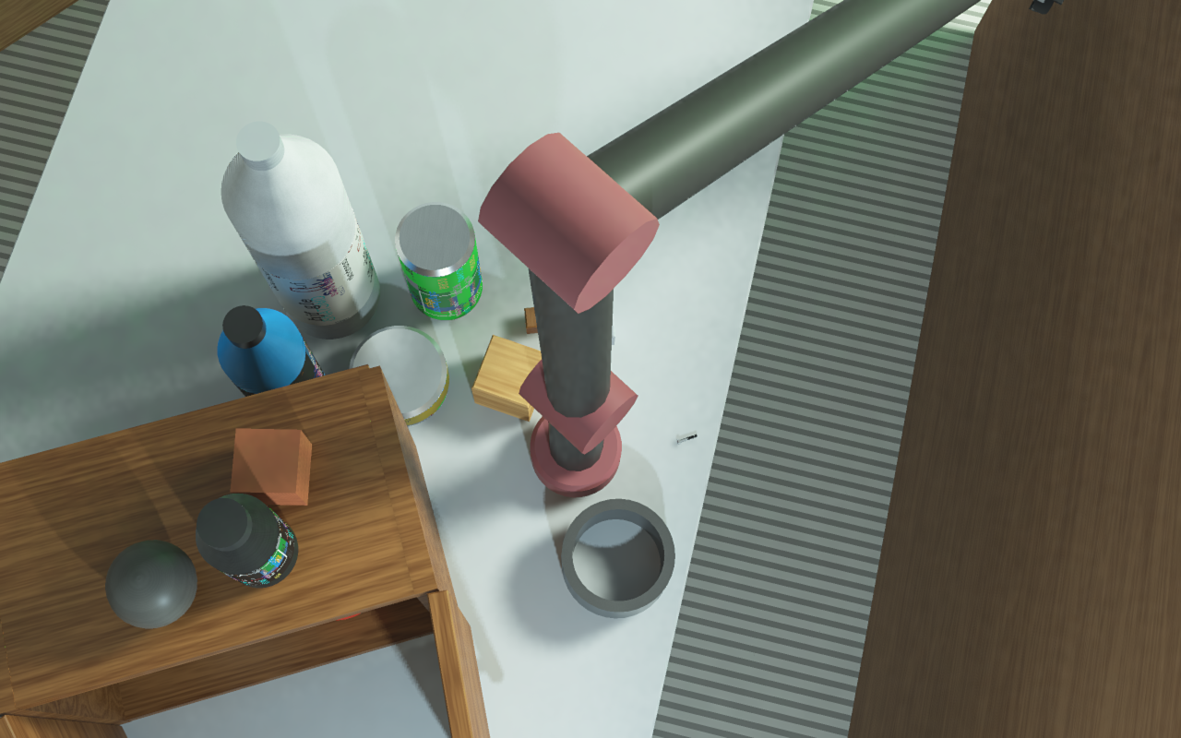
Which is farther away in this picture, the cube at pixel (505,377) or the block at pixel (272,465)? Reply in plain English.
The cube.
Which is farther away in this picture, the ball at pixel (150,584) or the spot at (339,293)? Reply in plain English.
The spot at (339,293).
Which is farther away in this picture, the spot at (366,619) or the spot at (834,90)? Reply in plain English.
The spot at (366,619).
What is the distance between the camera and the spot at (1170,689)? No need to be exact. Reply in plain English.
That's 33 inches.
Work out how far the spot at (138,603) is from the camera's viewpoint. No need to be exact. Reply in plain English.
34 inches.
